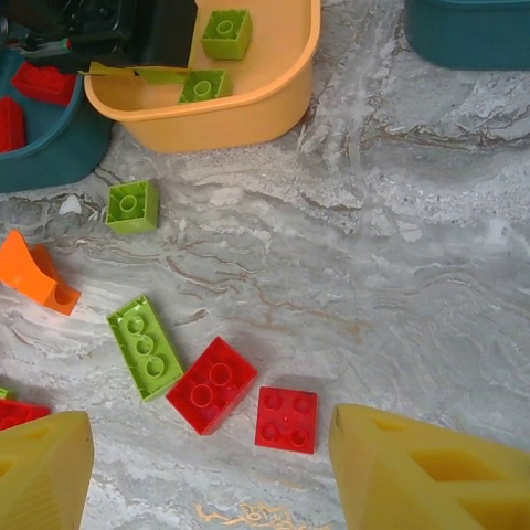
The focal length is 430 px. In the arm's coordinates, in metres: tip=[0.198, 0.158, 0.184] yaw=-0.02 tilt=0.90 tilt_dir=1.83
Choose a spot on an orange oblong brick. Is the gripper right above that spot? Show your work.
Orange oblong brick: at (25, 269)
Going straight down, the gripper lands at: (305, 439)
Offset right in the picture ≈ -0.181 m
Offset up in the picture ≈ 0.116 m
Picture right, in the arm's axes = (cos(yaw), sin(yaw)) = (cos(-0.02), sin(-0.02)) = (1.000, -0.020)
Picture up, in the arm's axes = (-sin(yaw), cos(yaw)) = (0.020, 1.000)
Move = offset right × picture right + offset up × picture up = -0.181 × (1.000, -0.020) + 0.116 × (0.020, 1.000) = (-0.179, 0.120) m
Target = tip + move = (0.198, 0.158) + (-0.179, 0.120) = (0.019, 0.278) m
Length of the move = √((-0.179)² + 0.120²) = 0.216 m
Lined up (within 0.02 m)? 0.216 ≥ 0.02, so no
